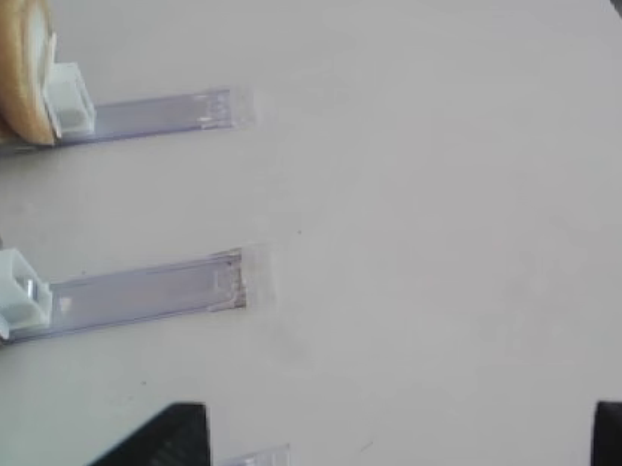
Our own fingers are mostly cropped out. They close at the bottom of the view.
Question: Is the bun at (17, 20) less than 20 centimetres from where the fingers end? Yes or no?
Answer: No.

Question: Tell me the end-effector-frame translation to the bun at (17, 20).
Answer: Left: 21.1 centimetres, up: 6.2 centimetres, forward: 33.4 centimetres.

